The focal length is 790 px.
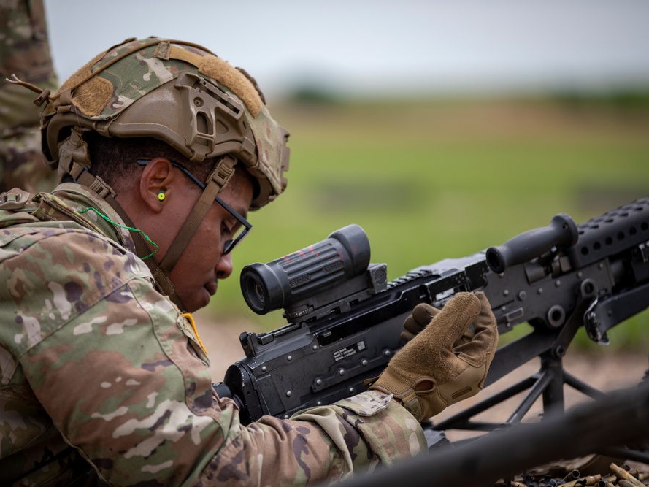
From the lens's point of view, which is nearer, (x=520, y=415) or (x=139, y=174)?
(x=139, y=174)

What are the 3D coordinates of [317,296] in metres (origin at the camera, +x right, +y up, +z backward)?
(-0.03, -0.23, -3.43)

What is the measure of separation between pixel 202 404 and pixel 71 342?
451 millimetres

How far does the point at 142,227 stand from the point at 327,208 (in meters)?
24.8

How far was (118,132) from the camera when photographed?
10.3ft

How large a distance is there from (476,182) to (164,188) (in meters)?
30.7

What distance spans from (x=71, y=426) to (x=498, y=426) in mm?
2477

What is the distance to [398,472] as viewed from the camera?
1.54m

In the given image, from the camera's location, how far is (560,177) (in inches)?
1325

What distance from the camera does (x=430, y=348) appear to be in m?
3.07

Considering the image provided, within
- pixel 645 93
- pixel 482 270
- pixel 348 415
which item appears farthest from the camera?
pixel 645 93

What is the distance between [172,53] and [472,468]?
2330mm

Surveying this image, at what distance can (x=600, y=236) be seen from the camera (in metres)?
4.27

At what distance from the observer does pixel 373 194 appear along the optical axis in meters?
32.4

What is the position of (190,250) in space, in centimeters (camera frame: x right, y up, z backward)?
(-55, -3, -322)

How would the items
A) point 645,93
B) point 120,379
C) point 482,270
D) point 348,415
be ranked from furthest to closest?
point 645,93
point 482,270
point 348,415
point 120,379

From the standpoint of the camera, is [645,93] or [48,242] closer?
[48,242]

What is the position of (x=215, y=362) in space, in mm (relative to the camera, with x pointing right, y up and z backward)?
(-1068, -1168, -7722)

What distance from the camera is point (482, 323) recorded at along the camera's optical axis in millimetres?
3322

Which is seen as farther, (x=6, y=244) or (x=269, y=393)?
(x=269, y=393)

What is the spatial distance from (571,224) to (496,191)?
1010 inches

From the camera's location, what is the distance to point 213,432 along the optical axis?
2.44 metres

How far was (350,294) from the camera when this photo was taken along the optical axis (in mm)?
3548
